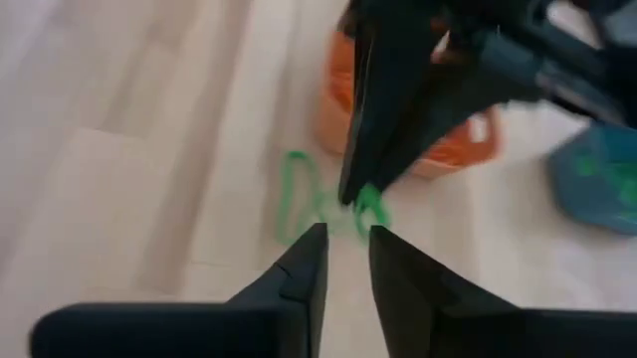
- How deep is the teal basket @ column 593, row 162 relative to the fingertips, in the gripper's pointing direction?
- 19.7 centimetres
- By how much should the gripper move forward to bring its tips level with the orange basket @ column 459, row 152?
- 18.7 centimetres
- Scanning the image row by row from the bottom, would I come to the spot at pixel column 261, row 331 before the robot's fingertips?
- Yes
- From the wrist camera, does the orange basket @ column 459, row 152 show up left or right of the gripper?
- Right
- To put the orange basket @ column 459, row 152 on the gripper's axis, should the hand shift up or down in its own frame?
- Down
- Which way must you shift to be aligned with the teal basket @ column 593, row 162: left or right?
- Right
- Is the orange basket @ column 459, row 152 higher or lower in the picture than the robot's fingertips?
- Higher
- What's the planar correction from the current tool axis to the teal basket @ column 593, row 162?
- Right: 24.9 centimetres, then down: 3.5 centimetres
